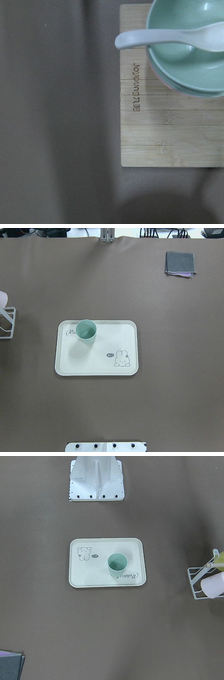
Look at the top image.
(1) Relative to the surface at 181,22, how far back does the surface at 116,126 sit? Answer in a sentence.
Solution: The front-to-back separation from the surface at 181,22 back to the surface at 116,126 is 84 mm.
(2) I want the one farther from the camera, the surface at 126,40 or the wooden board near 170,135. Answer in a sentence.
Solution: Of the two, the surface at 126,40 and the wooden board near 170,135, the farther is the wooden board near 170,135.
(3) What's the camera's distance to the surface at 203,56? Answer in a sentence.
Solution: From where the picture was taken, the surface at 203,56 is about 256 mm away.
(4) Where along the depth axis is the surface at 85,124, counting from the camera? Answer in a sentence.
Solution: The picture puts the surface at 85,124 at a depth of 343 mm.
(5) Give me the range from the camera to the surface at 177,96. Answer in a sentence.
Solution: The surface at 177,96 has a depth from the camera of 316 mm.
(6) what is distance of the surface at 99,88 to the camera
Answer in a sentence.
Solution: The surface at 99,88 lies at roughly 336 mm from the camera.
